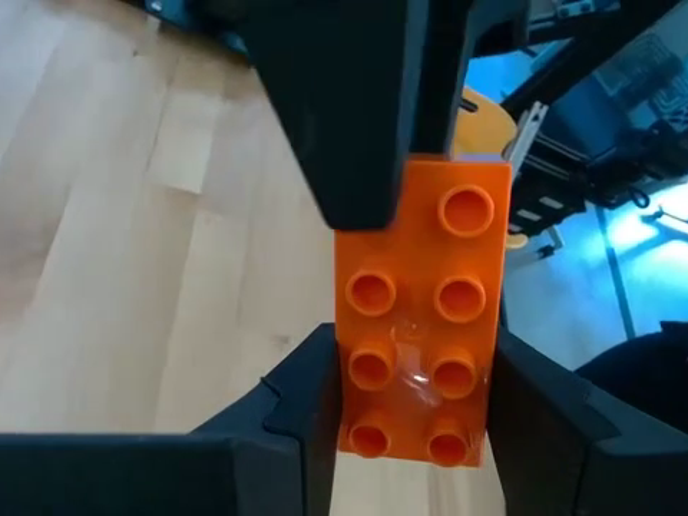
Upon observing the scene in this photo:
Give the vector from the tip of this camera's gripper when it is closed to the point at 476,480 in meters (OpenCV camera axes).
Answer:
(0.113, 0.196, 0.332)

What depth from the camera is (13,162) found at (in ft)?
1.18

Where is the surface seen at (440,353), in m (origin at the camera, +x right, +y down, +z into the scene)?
(0.018, 0.018, 0.086)

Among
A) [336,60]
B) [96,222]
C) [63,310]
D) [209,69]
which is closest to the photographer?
[336,60]

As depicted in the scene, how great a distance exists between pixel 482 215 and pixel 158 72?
455mm

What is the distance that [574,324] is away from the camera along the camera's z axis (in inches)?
74.40

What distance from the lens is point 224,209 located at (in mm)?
427

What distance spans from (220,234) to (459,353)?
35.6 cm

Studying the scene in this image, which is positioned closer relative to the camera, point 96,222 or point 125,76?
point 96,222

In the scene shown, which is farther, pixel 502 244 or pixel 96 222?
pixel 96 222

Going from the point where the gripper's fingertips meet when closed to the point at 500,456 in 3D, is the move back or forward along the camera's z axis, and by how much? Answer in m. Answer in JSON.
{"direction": "back", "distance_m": 0.024}

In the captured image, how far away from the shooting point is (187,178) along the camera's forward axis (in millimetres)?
422

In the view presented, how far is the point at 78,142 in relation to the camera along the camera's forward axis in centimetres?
38.7

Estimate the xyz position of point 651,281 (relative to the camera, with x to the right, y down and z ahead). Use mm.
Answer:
(1604, 123, 2324)

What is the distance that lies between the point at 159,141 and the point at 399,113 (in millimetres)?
401

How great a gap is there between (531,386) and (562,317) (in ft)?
6.61

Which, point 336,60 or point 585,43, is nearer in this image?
point 336,60

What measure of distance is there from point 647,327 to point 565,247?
1.873ft

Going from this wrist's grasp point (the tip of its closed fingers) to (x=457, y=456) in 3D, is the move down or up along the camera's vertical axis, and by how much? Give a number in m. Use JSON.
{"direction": "down", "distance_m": 0.020}

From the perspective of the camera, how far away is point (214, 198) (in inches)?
16.82

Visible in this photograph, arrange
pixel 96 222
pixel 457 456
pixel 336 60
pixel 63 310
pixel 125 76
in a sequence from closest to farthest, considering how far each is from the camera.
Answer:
pixel 336 60
pixel 457 456
pixel 63 310
pixel 96 222
pixel 125 76

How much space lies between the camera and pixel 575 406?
0.06 m

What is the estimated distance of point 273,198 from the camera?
1.502 ft

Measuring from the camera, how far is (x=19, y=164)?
0.36m

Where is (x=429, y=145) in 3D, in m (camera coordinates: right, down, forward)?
(0.020, -0.027, 0.110)

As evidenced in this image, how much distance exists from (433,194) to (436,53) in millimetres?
44

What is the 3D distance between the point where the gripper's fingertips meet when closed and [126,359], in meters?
0.29
